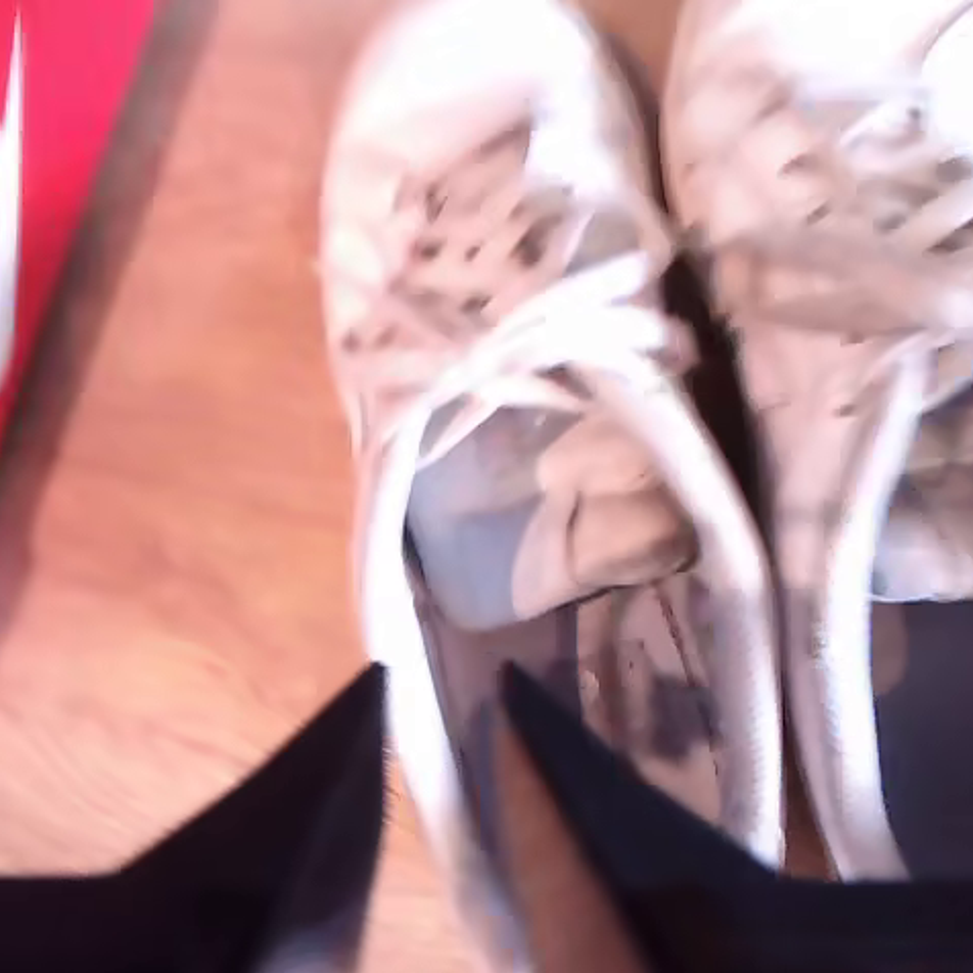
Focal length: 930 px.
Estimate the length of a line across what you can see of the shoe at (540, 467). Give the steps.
Physical size ≈ 7.1 cm
Endpoints: (358, 517), (699, 424)
Size in the image = √((699 − 358)² + (517 − 424)²) = 353 px
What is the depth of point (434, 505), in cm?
23.0
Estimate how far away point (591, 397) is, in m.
0.189
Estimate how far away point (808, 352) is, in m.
0.190
